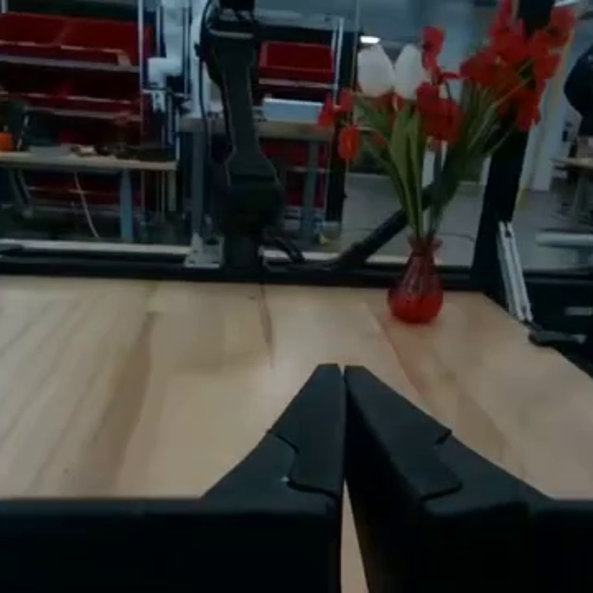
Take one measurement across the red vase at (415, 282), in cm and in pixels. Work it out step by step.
Real size: about 10.4 cm
Opposite edges: (415, 239), (415, 323)
Size in the image = 323 - 239 = 84 px
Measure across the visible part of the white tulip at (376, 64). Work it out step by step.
Real size: about 4.5 cm
Opposite edges: (376, 45), (376, 96)
Size in the image = 96 - 45 = 51 px
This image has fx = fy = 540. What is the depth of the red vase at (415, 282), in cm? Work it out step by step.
Depth = focal length * real size / size in the image = 540 * 10.4 / 84 = 66.9 cm
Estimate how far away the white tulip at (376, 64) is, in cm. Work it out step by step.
Depth = focal length * real size / size in the image = 540 * 4.5 / 51 = 47.6 cm
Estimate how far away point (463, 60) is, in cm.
48.4
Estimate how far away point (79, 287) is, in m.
0.692
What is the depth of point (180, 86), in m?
2.694
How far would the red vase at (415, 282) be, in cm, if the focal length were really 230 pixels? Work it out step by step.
Depth = focal length * real size / size in the image = 230 * 10.4 / 84 = 28.5 cm
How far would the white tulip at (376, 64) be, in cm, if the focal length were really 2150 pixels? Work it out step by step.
Depth = focal length * real size / size in the image = 2150 * 4.5 / 51 = 189.7 cm
